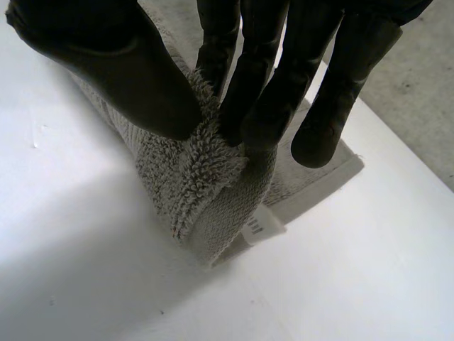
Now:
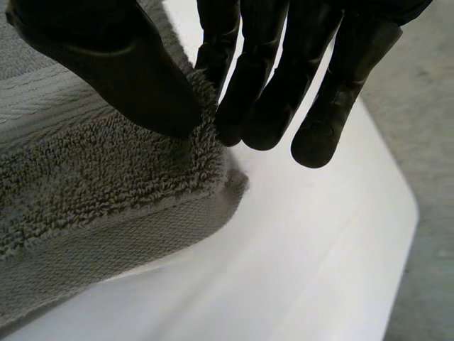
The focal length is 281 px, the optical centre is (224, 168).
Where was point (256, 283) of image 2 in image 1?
out of view
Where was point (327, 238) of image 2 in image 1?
out of view
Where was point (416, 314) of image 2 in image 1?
out of view
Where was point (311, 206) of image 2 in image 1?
out of view
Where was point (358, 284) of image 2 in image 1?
out of view
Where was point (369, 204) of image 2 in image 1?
out of view
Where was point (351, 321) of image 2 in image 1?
out of view
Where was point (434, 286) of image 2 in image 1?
out of view
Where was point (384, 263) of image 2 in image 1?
out of view
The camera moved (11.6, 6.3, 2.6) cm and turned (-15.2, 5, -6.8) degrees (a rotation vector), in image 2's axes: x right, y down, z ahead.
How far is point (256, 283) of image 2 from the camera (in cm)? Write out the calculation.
Same point in image 1: out of view, so can't triangulate
Depth by eye ≈ 23.9 cm
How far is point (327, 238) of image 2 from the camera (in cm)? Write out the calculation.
Same point in image 1: out of view, so can't triangulate
Depth by eye ≈ 32.3 cm
